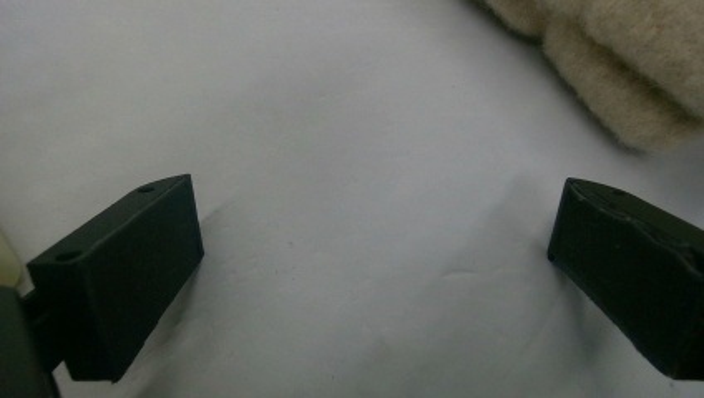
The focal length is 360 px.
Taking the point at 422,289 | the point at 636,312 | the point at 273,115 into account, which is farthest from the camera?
the point at 273,115

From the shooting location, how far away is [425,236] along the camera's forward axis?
0.098 m

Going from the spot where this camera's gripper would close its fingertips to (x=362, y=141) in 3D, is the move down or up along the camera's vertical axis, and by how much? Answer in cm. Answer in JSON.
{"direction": "up", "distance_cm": 2.4}

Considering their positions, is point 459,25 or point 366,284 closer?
point 366,284

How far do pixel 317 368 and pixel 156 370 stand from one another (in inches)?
1.46

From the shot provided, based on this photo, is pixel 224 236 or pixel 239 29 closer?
pixel 224 236

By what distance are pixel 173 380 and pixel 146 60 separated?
101mm

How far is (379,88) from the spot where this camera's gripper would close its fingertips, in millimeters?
44

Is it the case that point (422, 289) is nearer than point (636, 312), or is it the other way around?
point (636, 312)

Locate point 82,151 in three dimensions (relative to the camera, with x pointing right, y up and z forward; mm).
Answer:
(-80, 14, 106)

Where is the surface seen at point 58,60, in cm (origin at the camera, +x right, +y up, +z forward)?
(-9.8, 4.7, 12.0)

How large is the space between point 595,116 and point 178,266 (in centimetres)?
13.1

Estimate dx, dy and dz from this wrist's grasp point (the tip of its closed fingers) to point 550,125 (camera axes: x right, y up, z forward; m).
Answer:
(0.054, 0.030, 0.003)

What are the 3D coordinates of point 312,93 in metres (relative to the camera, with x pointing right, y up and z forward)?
(-0.012, 0.034, 0.117)

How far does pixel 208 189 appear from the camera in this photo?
10.2 centimetres

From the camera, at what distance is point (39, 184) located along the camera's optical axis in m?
0.101

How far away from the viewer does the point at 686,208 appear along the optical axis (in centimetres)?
10.4

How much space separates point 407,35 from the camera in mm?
130

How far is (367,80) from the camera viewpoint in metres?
0.120

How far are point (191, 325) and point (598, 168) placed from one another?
0.123 m

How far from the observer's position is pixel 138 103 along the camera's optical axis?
114 millimetres

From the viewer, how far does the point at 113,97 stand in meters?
0.115

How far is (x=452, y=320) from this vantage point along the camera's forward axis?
0.089 m

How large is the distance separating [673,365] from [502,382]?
0.035 m

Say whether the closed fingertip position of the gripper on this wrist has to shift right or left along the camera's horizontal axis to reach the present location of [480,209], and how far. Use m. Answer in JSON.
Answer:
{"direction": "right", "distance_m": 0.026}

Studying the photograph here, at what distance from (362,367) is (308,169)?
55mm

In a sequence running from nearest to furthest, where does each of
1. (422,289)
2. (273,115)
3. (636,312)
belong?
1. (636,312)
2. (422,289)
3. (273,115)
